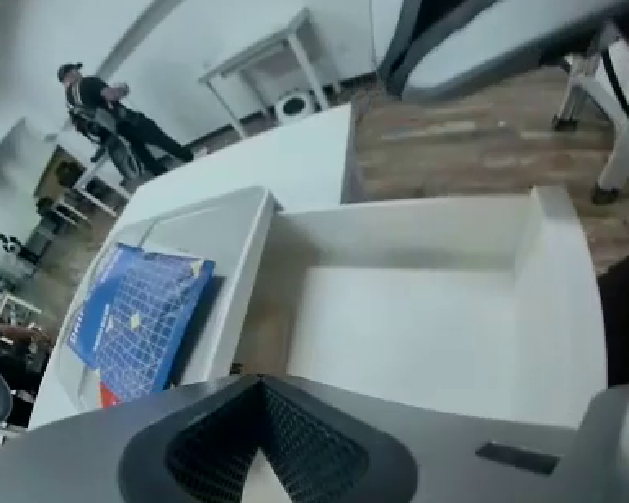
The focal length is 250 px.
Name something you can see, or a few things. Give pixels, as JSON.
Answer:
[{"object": "white box", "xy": [417, 281]}]

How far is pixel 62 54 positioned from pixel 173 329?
11.584 ft

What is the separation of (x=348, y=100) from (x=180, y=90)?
5.603 ft

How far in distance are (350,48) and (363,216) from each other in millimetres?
2143

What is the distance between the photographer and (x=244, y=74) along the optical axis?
6.146 feet

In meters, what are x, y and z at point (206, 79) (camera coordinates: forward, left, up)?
(1.419, 0.704, 1.235)

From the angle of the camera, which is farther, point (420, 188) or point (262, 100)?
point (262, 100)

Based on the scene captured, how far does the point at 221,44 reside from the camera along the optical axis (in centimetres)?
164.1

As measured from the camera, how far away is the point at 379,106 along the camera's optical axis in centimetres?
162.4

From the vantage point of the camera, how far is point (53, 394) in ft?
0.869

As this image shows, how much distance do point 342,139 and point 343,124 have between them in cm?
3.3

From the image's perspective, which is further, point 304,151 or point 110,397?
point 304,151

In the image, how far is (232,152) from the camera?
1.343 ft

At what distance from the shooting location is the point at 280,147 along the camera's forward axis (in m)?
0.347

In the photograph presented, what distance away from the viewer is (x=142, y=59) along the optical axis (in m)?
1.680

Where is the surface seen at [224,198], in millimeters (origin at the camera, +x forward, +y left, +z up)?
(175, 66, 41)

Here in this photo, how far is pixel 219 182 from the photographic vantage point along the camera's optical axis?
1.229ft

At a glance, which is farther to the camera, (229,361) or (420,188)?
(420,188)
